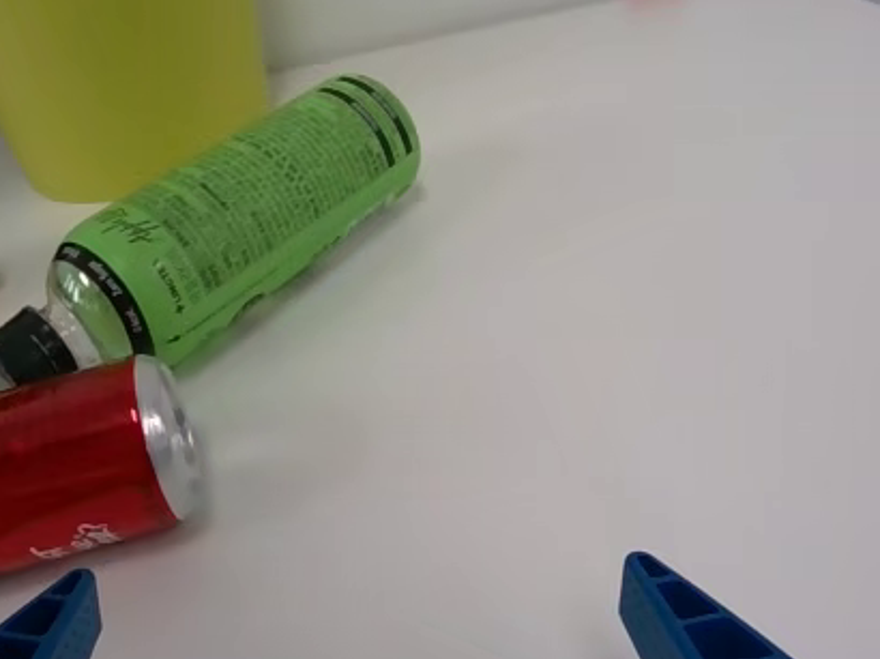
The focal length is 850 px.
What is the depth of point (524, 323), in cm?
31.7
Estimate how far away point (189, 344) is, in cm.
31.3
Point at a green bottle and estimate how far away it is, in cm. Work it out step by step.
Location: (172, 265)
Opposite edges: (158, 180), (239, 314)
Size in pixels = sqrt((239 - 158)**2 + (314 - 180)**2) = 157 px
True size ~ 5.9 cm
Distance = focal length * true size / size in pixels = 850 * 5.9 / 157 = 31.9 cm
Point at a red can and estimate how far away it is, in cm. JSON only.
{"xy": [123, 451], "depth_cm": 22.6}
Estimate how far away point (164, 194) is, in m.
0.313
